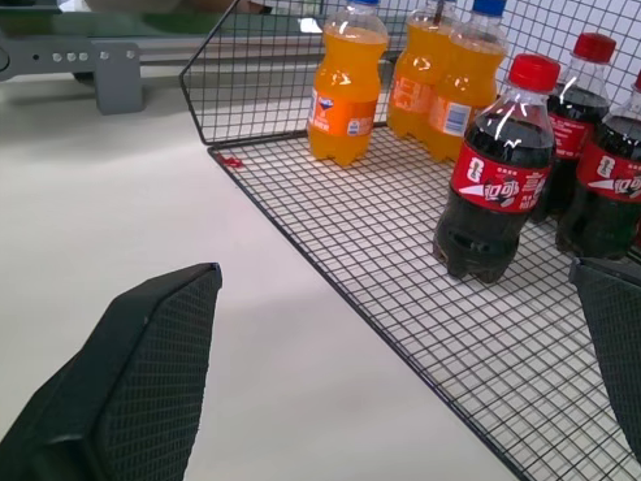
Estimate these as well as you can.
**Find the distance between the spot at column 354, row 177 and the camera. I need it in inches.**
19.0

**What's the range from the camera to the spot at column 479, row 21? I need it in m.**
0.458

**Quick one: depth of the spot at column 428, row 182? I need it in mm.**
489

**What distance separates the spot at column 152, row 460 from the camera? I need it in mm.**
69

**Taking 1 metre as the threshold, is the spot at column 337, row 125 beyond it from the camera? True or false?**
False

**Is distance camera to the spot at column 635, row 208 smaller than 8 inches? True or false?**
False

